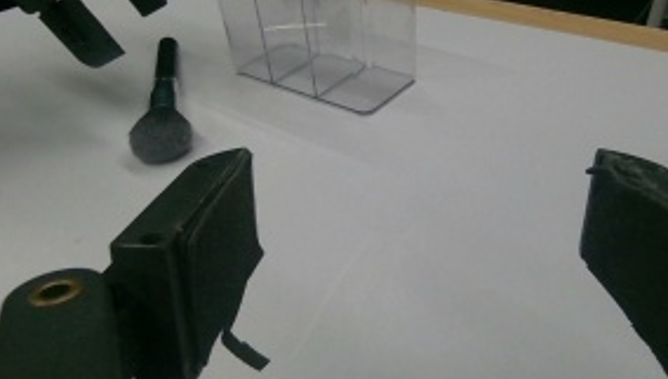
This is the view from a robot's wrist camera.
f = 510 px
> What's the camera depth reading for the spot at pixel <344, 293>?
The spot at pixel <344, 293> sits about 0.215 m away.
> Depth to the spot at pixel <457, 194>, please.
Its depth is about 0.253 m.
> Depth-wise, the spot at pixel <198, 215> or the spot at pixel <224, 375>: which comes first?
The nearer one is the spot at pixel <198, 215>.
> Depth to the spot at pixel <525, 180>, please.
About 0.255 m from the camera.
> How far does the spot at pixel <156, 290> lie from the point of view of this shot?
It's about 0.070 m away.
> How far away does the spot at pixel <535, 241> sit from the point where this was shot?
0.223 m or so.
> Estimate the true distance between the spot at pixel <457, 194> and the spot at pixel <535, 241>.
About 0.046 m.
